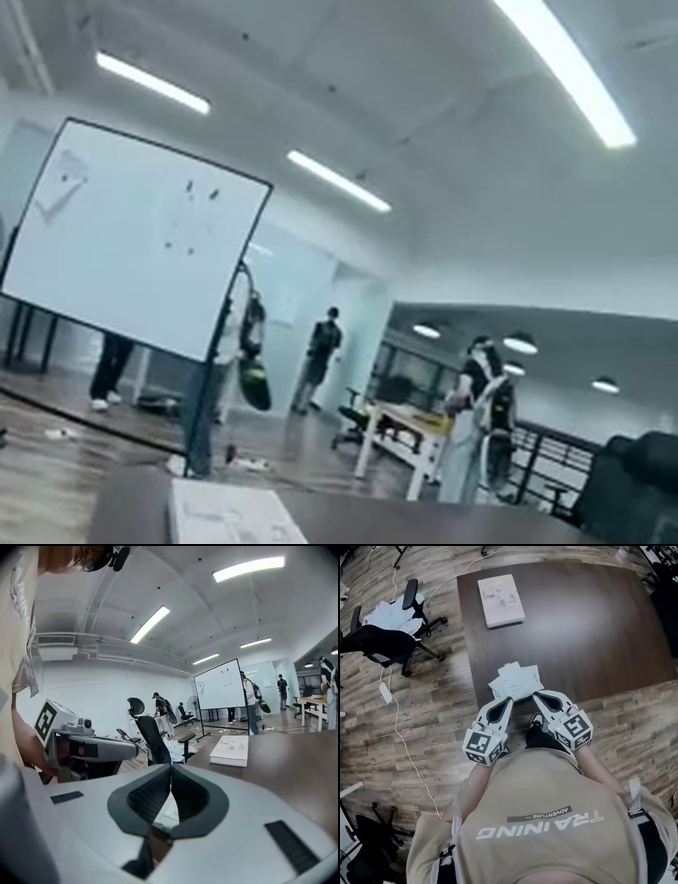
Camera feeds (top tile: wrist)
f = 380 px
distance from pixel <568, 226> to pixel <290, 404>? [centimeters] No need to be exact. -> 395 cm
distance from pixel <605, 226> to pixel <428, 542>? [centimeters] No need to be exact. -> 351 cm
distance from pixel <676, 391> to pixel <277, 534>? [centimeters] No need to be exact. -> 501 cm
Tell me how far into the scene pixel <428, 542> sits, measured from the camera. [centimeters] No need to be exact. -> 62 cm
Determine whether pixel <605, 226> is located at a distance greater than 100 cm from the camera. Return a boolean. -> true
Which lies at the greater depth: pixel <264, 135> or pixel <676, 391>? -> pixel <264, 135>
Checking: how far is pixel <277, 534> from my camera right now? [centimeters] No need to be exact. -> 47 cm
